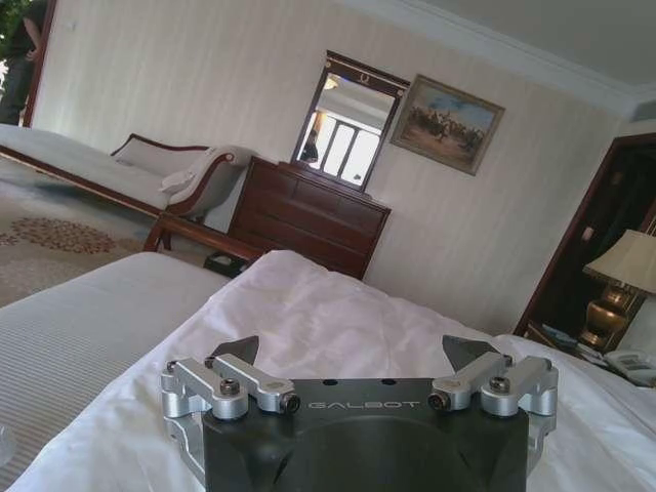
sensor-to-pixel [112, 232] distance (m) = 2.86
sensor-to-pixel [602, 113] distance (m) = 3.32
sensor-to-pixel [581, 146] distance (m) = 3.37
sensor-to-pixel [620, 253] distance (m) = 2.27
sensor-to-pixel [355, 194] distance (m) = 3.17
